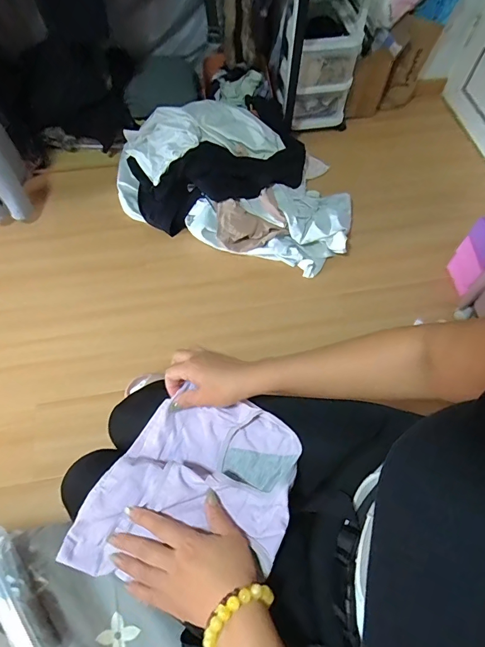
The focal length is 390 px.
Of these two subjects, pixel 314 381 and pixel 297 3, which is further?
pixel 297 3

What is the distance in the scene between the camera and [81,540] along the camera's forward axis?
449 mm

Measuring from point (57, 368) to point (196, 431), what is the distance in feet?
2.469

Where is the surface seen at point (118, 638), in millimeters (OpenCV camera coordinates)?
(-150, 382, 469)

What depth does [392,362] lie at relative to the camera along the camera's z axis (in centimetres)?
43.2

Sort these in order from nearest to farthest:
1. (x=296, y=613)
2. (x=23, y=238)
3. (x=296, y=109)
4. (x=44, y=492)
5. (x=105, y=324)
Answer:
1. (x=296, y=613)
2. (x=44, y=492)
3. (x=105, y=324)
4. (x=23, y=238)
5. (x=296, y=109)

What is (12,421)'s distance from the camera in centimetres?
103.4

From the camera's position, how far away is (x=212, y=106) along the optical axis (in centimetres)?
132.9

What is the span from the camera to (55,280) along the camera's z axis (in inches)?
49.67

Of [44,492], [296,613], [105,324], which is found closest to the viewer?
[296,613]

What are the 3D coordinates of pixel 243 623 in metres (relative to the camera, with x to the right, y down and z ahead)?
(0.001, 0.273, 0.353)

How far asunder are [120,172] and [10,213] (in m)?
0.394

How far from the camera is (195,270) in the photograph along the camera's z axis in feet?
4.099

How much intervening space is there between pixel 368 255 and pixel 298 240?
0.794 ft

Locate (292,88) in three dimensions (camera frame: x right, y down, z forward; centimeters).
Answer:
(18.6, -87.8, 144.5)

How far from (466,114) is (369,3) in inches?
22.06

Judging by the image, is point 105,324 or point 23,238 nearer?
point 105,324

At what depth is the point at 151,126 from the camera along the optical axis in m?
1.371

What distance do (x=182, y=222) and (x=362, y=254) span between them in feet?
1.986

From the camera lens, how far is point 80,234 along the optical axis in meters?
1.357

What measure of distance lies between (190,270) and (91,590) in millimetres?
912

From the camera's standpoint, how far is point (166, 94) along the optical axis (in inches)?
58.93

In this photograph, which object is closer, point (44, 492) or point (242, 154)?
point (44, 492)
